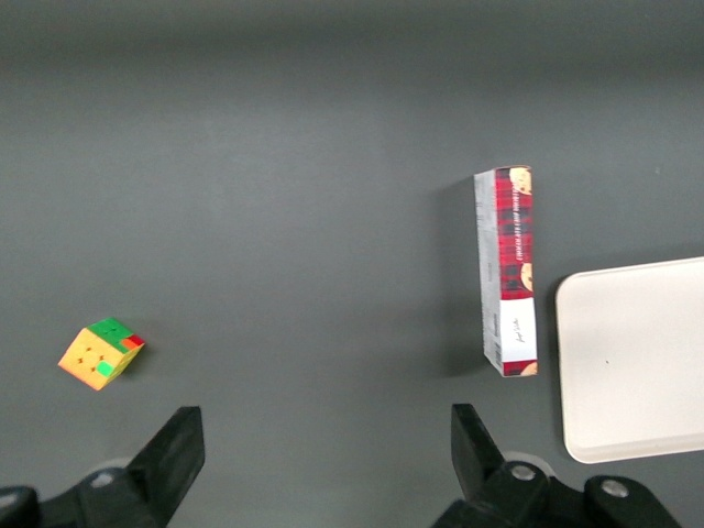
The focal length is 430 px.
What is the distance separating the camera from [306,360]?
1.840 feet

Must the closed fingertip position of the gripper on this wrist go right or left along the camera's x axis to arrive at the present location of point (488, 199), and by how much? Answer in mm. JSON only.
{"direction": "right", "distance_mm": 163}

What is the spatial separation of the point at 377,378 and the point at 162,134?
0.412 m

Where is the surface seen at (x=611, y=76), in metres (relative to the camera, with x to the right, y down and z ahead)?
(0.317, -0.240, 0.525)

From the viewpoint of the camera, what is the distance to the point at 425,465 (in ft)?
1.912

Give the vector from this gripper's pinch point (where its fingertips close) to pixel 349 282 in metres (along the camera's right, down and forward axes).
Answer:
(0.005, -0.037, 0.386)

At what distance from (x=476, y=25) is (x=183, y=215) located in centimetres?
42.9

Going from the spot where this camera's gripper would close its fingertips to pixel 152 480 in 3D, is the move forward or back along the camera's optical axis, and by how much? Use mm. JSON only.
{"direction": "back", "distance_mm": 49}

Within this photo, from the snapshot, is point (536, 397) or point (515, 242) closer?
point (515, 242)

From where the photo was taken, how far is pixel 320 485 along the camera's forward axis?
0.583 meters

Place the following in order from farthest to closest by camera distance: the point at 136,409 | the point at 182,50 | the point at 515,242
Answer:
the point at 136,409 > the point at 182,50 > the point at 515,242

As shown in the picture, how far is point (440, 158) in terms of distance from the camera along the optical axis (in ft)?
1.749

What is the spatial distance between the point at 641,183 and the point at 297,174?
0.438 m

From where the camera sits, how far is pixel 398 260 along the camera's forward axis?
0.548 m

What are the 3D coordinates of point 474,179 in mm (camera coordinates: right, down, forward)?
(151, -113, 537)

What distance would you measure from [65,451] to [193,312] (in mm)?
261

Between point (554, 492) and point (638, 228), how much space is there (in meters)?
0.560

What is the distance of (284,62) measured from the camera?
515 mm

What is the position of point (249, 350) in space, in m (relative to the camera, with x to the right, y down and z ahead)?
(-0.139, 0.105, 0.557)

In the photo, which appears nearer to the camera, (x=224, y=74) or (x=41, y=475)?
(x=224, y=74)

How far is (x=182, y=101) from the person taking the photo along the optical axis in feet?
1.697

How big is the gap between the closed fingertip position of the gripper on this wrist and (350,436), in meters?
0.447

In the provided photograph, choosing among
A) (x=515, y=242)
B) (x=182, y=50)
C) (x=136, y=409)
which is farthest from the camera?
(x=136, y=409)

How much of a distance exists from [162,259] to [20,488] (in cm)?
47.3

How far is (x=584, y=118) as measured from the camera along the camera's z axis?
1.741 feet

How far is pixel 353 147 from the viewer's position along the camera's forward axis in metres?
0.529
